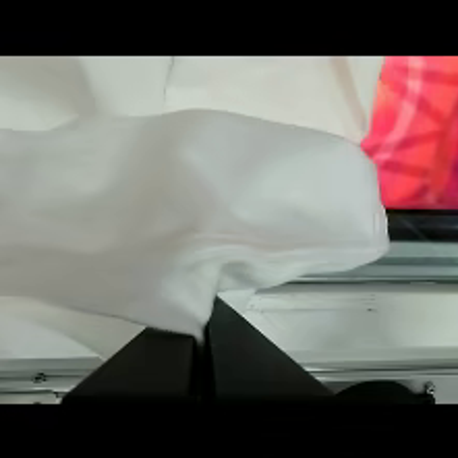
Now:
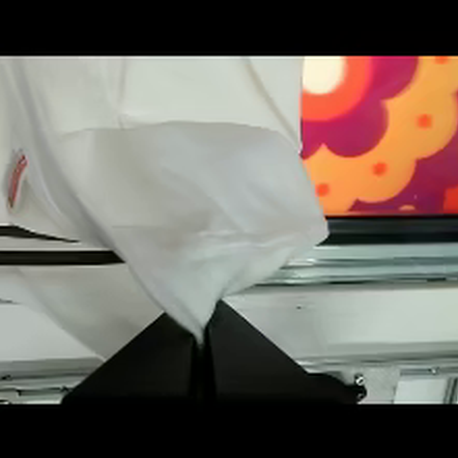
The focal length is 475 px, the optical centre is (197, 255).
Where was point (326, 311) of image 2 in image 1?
[399, 313]
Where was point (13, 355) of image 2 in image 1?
[46, 352]
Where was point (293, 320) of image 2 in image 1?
[361, 321]
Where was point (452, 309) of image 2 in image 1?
out of view
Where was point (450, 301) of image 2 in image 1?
out of view
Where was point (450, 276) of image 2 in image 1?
out of view
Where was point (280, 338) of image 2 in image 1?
[345, 340]
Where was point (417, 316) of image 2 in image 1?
out of view
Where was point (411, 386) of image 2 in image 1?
out of view
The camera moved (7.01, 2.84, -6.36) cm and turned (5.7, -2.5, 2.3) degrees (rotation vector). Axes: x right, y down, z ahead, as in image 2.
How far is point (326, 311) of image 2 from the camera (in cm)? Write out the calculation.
Match in image 1: (399, 313)
Lens distortion: small
Corrected for the turn = (399, 313) rotated by (-5.7, 2.5, -2.3) degrees = (431, 354)
Parallax in x = 431 - 326 = 105 px
Pixels from centre = 431 - 197 = 234 px
Depth = (focal length · move right - pixels from centre · move ahead) / parallax = (475 · 7.01 - 234 · (-6.36)) / 105 = (3329.75 - (-1488.24)) / 105 = 4817.99 / 105 = 45.9 cm
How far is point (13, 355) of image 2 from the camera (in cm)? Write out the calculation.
Match in image 1: (46, 352)
Lens distortion: small
Corrected for the turn = (46, 352) rotated by (-5.7, 2.5, -2.3) degrees = (70, 407)
Parallax in x = 70 - 13 = 57 px
Pixels from centre = 70 - 197 = -127 px
Depth = (focal length · move right - pixels from centre · move ahead) / parallax = (475 · 7.01 - (-127) · (-6.36)) / 57 = (3329.75 - 807.72) / 57 = 2522.03 / 57 = 44.2 cm
